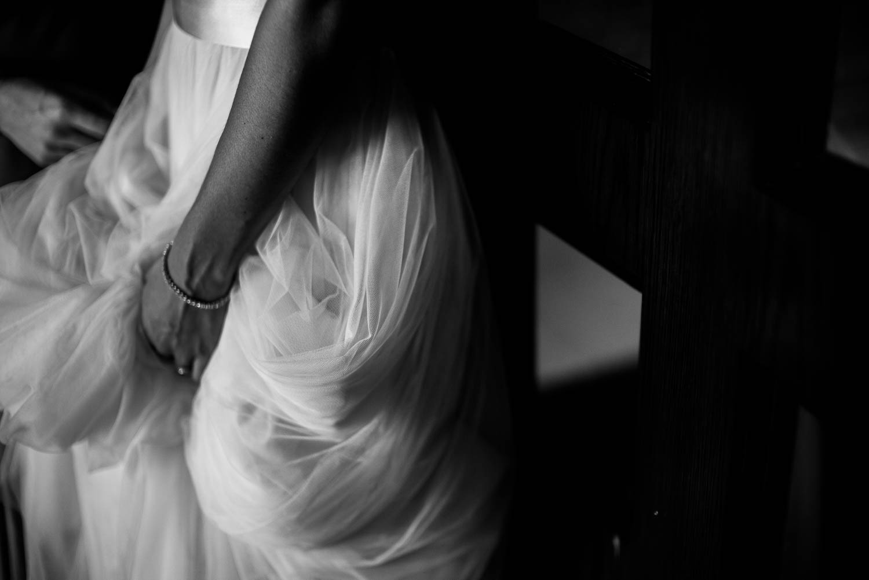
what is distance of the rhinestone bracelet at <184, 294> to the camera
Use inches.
About 39.5 inches.
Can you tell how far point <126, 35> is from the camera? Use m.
Approximately 1.300 metres.
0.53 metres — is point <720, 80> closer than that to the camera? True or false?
false
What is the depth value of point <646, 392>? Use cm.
It's about 91.5 centimetres away.
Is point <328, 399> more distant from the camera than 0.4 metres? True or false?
true
